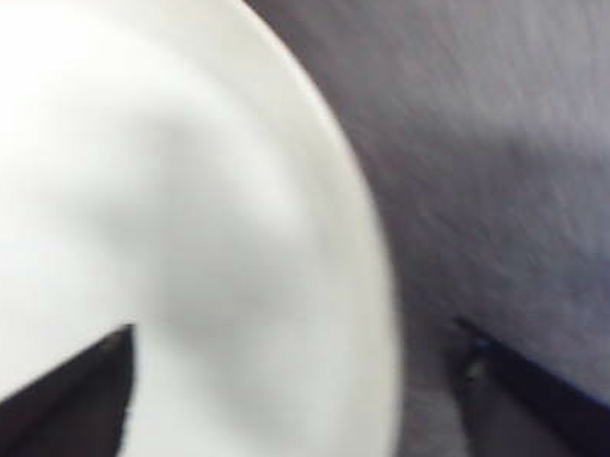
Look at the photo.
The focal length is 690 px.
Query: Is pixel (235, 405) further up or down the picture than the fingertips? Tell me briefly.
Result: Pixel (235, 405) is further down in the picture.
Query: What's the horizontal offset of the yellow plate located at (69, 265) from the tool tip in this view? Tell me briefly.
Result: Roughly 6.7 cm to the left.
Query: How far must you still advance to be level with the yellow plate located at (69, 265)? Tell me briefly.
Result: Close to 7.3 cm.
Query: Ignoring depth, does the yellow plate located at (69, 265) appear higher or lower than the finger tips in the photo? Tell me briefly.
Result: The yellow plate located at (69, 265) is higher in the photo.
